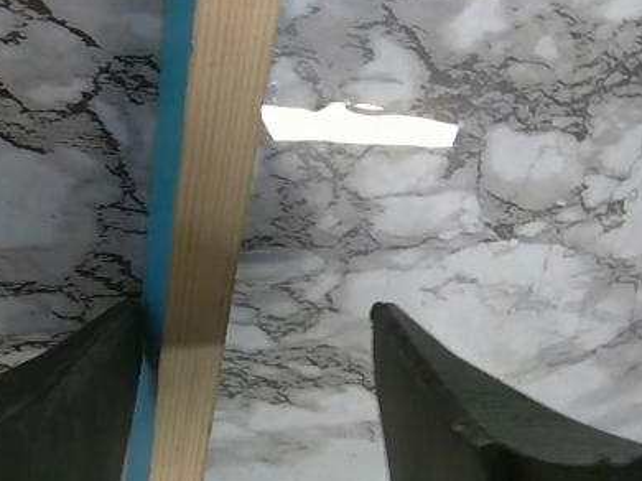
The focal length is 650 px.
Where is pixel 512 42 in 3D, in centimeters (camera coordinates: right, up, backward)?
(4.5, 4.7, -15.5)

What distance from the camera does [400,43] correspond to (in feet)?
0.47

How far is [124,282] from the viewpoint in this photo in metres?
0.14

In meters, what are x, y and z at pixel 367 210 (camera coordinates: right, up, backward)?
(0.012, 0.008, -0.162)

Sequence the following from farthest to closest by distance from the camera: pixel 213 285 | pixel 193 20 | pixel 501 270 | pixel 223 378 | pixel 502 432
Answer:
pixel 501 270 > pixel 223 378 > pixel 213 285 > pixel 193 20 > pixel 502 432

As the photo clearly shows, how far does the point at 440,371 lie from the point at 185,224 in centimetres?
5.3

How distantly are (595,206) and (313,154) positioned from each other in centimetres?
9.9

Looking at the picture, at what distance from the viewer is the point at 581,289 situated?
0.22 m

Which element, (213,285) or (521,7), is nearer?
(213,285)

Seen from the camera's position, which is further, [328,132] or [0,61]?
[328,132]

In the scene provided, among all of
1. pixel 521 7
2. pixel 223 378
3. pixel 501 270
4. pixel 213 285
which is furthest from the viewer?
pixel 501 270

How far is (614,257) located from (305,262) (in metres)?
0.11

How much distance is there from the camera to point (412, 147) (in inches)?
6.23

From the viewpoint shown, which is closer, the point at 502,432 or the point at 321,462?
the point at 502,432

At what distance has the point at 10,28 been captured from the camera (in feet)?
0.36

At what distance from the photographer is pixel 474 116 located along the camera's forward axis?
0.16m

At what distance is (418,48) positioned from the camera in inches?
5.70

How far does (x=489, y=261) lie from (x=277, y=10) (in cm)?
10.9

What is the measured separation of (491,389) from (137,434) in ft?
0.31

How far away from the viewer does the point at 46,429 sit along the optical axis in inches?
3.47

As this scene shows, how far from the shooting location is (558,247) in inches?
7.91

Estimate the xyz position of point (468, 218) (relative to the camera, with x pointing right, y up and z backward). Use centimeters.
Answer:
(4.0, 0.6, -17.9)

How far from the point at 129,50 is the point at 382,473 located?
16.8 cm
